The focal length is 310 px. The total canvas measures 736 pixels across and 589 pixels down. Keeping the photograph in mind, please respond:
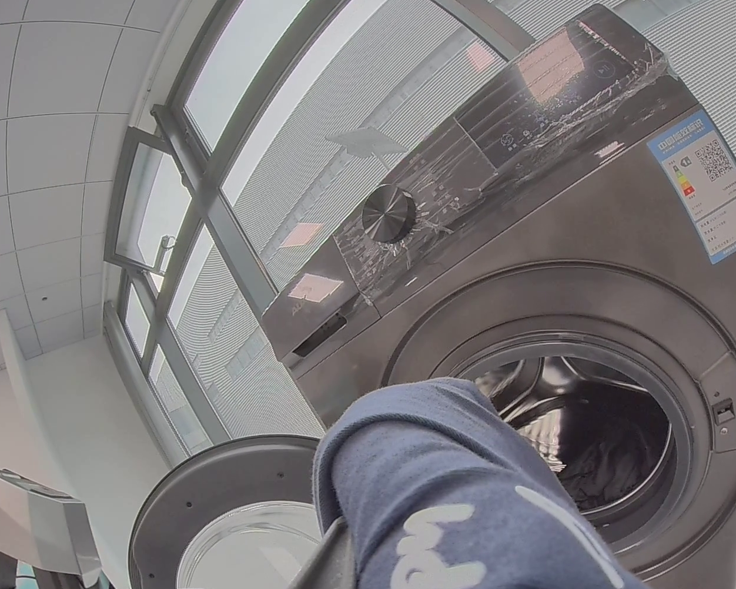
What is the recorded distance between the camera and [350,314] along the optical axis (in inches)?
14.69

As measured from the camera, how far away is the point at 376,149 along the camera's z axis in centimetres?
116.6

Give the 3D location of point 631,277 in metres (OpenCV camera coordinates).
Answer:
(0.219, -0.024, 0.209)

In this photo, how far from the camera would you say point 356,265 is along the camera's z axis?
35.2 cm

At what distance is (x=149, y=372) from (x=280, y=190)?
9.832 feet

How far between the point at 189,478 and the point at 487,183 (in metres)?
0.460

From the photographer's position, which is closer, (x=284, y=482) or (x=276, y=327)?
(x=284, y=482)

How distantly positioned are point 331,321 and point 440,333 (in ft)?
0.459

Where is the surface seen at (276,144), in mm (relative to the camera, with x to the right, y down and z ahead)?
(-448, -758, 1450)

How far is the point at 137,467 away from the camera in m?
2.557

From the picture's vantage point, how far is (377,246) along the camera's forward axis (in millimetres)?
332

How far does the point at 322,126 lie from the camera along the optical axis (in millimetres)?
1287

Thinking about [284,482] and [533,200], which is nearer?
[533,200]

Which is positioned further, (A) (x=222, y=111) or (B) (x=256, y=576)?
(A) (x=222, y=111)

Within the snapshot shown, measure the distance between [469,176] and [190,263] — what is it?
226.0 centimetres

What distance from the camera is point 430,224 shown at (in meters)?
0.291

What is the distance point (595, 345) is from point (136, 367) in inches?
165.72

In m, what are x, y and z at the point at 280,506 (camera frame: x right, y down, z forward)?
(-0.112, 0.261, 0.313)

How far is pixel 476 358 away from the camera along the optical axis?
302 mm

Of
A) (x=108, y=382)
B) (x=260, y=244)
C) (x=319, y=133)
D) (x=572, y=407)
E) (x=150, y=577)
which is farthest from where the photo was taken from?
(x=108, y=382)

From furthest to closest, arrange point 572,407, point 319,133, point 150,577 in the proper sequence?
1. point 319,133
2. point 572,407
3. point 150,577

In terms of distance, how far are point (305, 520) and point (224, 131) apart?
1.889 meters

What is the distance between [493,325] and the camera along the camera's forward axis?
0.959 feet
